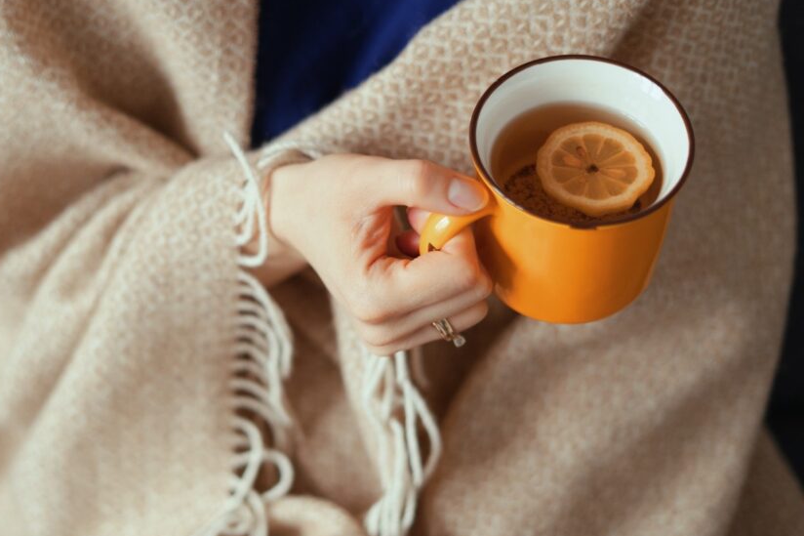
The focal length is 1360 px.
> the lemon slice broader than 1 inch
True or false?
true
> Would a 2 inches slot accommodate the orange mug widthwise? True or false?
false
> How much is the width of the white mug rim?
3.3 inches
